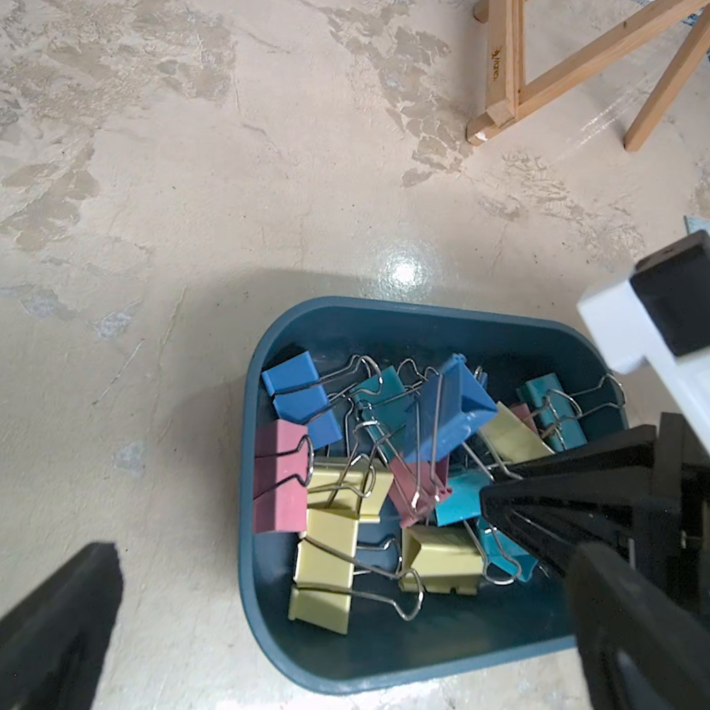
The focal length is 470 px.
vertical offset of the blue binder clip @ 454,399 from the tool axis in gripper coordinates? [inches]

down by 2.7

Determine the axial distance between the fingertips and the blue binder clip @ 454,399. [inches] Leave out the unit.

5.3

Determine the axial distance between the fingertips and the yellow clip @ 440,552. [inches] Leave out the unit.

4.5

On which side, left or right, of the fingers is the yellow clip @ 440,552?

right

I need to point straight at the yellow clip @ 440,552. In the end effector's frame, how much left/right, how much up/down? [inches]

right by 2.0, down by 6.0

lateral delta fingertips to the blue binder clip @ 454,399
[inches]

right by 2.1

